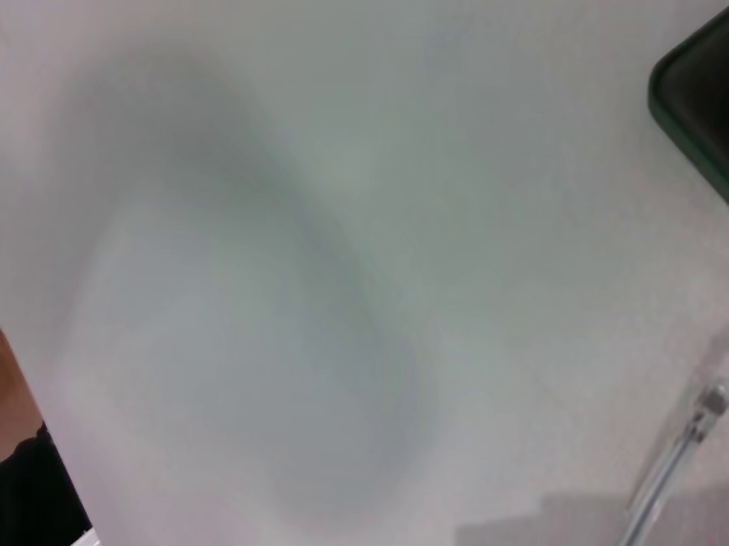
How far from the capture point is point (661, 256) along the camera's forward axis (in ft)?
0.654

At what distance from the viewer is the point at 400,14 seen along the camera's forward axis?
233 mm

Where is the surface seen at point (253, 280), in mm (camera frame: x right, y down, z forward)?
(-35, 2, 235)

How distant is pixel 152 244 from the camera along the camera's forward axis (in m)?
0.248

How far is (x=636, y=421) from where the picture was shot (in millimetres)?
196

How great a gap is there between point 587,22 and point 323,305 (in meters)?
0.112

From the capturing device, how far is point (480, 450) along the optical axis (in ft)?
0.677

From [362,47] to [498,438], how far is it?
0.411 ft

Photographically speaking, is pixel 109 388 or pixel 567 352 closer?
pixel 567 352

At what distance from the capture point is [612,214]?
0.204m

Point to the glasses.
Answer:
[677, 456]

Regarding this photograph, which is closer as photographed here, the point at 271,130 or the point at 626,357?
the point at 626,357

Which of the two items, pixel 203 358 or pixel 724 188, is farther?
pixel 203 358

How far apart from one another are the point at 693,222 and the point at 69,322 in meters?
0.196

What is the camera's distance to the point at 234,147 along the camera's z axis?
24.4 cm

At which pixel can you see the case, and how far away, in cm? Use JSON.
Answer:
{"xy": [724, 107], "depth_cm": 19.0}

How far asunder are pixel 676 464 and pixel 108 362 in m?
0.173

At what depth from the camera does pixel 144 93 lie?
258 mm

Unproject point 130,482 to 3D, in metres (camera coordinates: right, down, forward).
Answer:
(-0.073, 0.066, 0.239)
